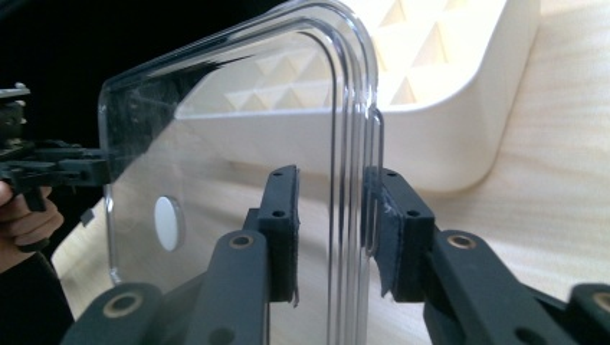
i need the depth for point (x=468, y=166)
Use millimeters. about 170mm
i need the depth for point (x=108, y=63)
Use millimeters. about 1099mm
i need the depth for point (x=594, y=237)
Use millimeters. about 140mm
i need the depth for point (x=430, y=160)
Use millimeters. about 169mm
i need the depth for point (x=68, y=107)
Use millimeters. about 1039mm
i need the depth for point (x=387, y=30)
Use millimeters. about 261mm
